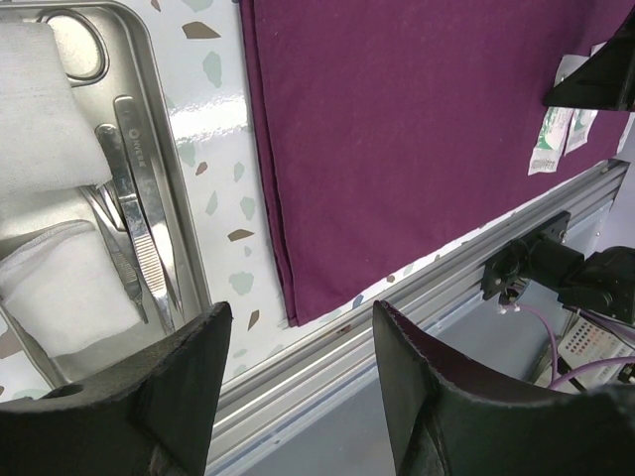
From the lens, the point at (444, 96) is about 12.1in away.
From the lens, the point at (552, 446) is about 1.7in away.
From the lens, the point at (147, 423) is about 2.9in away.
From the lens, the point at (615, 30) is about 16.8in away.
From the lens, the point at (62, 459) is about 2.0in away.
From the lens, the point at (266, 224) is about 10.4in away.
